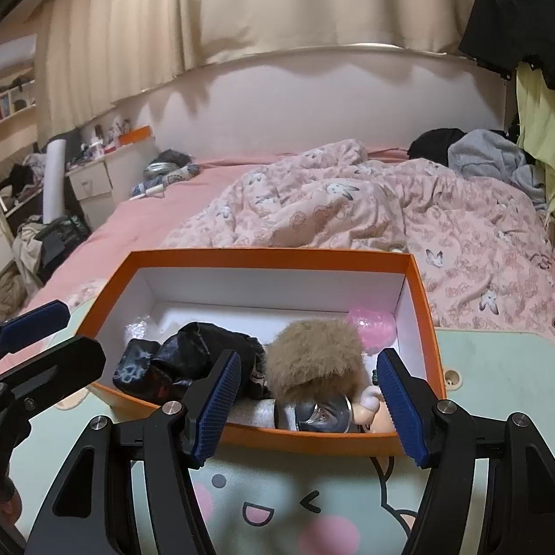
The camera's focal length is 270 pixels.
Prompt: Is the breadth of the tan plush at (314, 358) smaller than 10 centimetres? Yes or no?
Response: Yes

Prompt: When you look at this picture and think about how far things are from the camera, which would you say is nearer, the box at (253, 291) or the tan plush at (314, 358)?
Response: The tan plush

